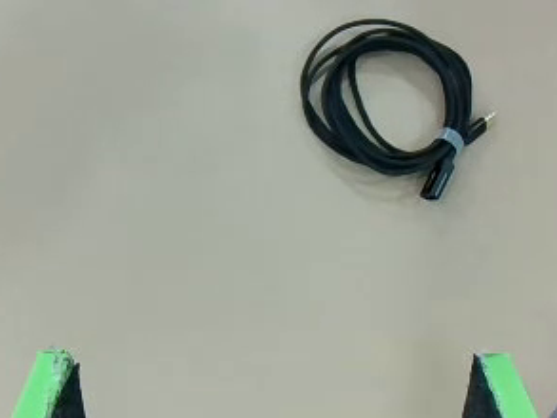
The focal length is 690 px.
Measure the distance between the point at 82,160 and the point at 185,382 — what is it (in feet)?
0.579

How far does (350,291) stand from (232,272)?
0.084 m

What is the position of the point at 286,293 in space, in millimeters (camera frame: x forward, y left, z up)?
(477, -5, -59)

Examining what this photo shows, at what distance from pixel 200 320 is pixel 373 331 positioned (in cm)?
12.1

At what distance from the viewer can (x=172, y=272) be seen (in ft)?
1.555

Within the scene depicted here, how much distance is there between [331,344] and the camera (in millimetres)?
471

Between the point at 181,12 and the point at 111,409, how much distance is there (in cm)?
30.6

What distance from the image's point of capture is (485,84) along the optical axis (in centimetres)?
53.4

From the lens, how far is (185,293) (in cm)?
47.1

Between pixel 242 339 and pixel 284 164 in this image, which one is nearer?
pixel 242 339

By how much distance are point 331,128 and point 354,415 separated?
0.207 metres

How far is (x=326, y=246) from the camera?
1.603 feet

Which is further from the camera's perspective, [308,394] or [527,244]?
[527,244]

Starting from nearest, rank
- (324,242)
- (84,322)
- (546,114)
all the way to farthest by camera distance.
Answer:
(84,322)
(324,242)
(546,114)

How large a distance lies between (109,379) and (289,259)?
151 mm

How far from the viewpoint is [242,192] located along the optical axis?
49.3 cm

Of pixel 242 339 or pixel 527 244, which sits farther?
pixel 527 244

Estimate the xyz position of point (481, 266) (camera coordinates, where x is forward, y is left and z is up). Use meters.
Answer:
(0.494, -0.151, -0.043)

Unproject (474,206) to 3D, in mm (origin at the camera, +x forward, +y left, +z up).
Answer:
(506, -148, 2)

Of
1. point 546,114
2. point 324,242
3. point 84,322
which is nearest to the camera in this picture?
point 84,322

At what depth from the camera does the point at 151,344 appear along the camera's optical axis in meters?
0.460

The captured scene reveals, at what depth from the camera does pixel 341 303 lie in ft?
1.572

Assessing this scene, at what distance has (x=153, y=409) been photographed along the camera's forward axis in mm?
449
